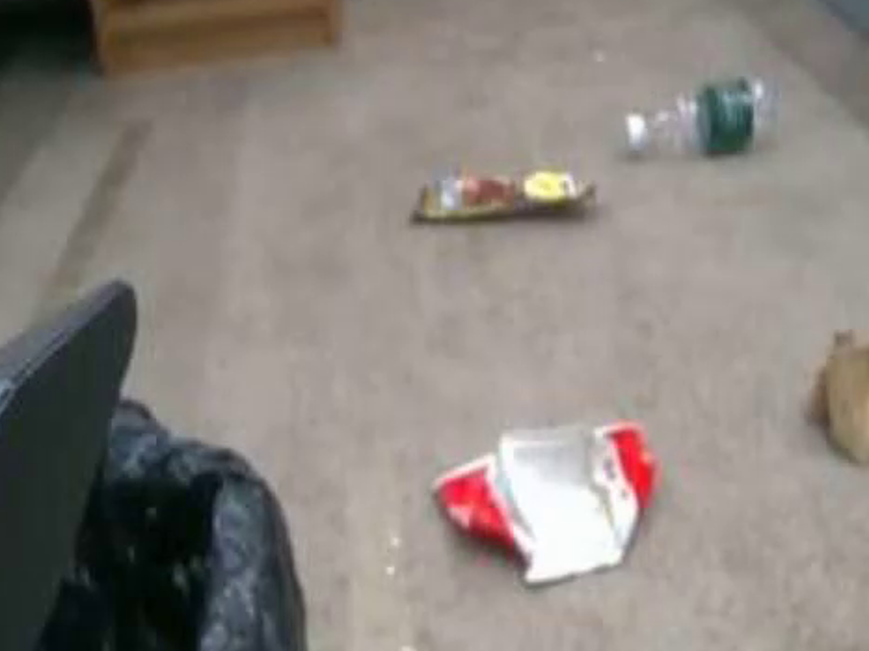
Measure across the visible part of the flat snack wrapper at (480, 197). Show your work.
Physical size ~ 20.0 cm
Opposite edges: (418, 202), (594, 189)
Apparent size = sqrt((594 - 418)**2 + (202 - 189)**2) = 176 px
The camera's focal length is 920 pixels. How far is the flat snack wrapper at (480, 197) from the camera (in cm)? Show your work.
Depth = focal length * physical size / apparent size = 920 * 20.0 / 176 = 104.5 cm
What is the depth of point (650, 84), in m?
1.29
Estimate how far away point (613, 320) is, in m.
0.86
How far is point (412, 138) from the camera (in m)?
1.22
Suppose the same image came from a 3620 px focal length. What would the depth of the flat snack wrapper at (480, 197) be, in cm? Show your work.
Depth = focal length * physical size / apparent size = 3620 * 20.0 / 176 = 411.4 cm
